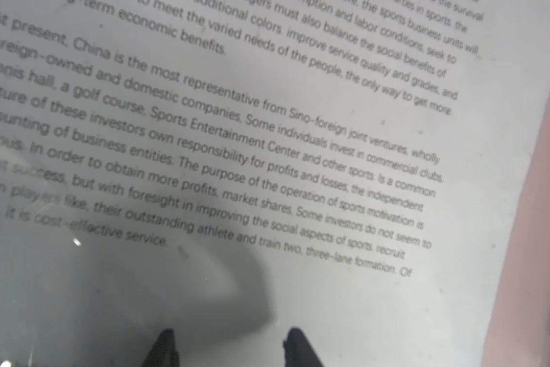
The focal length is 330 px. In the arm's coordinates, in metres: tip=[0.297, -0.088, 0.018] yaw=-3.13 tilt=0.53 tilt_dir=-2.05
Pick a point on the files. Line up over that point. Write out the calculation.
Files: pixel (218, 95)
Where the gripper would land: (222, 342)
Gap right in the image ≈ -0.001 m
Gap up in the image ≈ 0.068 m
Image right, in the arm's axes = (cos(yaw), sin(yaw)) = (cos(-3.13), sin(-3.13)) = (-1.000, -0.012)
Image up, in the arm's axes = (-sin(yaw), cos(yaw)) = (0.012, -1.000)
Move = gap right × image right + gap up × image up = -0.001 × (-1.000, -0.012) + 0.068 × (0.012, -1.000) = (0.002, -0.068) m
New position = tip + move = (0.297, -0.088) + (0.002, -0.068) = (0.299, -0.156) m
Length of the move = √(0.002² + (-0.068)²) = 0.068 m
Lined up before moving (within 0.02 m)? 0.068 ≥ 0.02, so no
